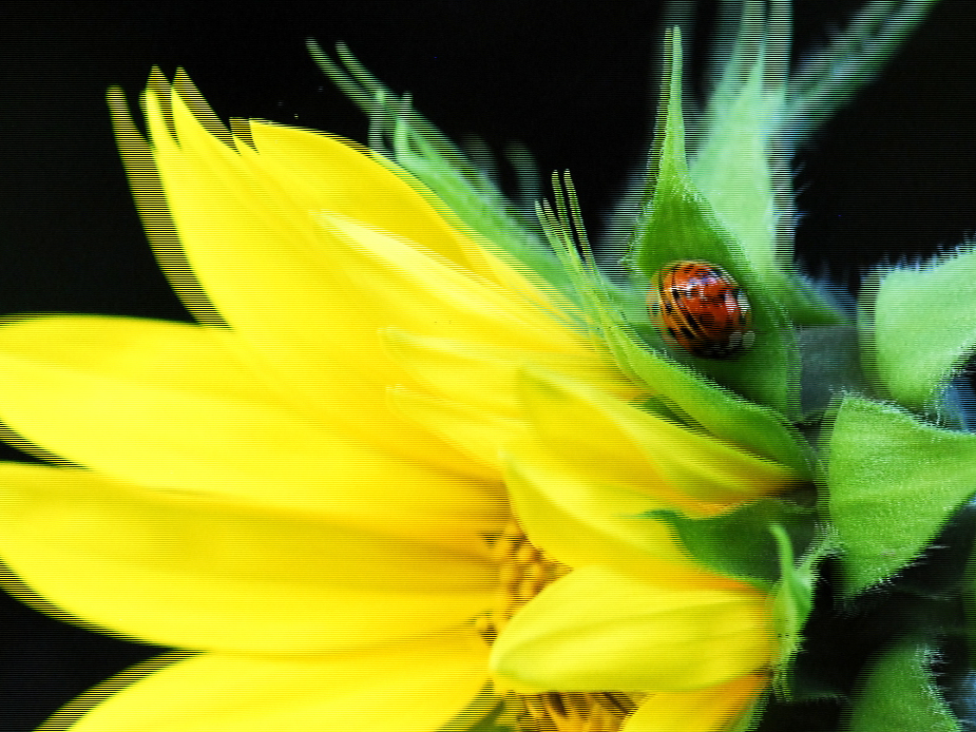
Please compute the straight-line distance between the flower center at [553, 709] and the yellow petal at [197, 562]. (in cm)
Approximately 2.5 cm.
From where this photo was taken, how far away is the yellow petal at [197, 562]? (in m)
Its depth is about 0.136 m.
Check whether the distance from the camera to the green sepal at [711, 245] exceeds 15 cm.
No
